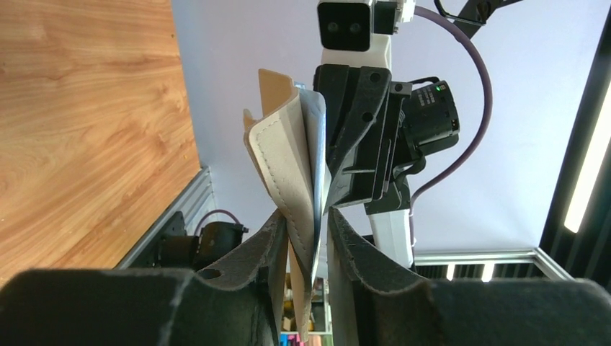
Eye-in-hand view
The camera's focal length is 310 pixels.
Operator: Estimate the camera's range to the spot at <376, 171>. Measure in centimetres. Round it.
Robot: 24 cm
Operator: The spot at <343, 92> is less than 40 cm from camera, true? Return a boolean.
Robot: true
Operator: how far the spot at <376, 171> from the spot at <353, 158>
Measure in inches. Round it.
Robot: 1 in
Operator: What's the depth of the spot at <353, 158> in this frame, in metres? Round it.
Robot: 0.23 m
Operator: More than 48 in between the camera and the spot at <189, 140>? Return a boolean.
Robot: false
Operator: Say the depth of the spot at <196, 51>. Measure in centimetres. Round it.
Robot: 69 cm
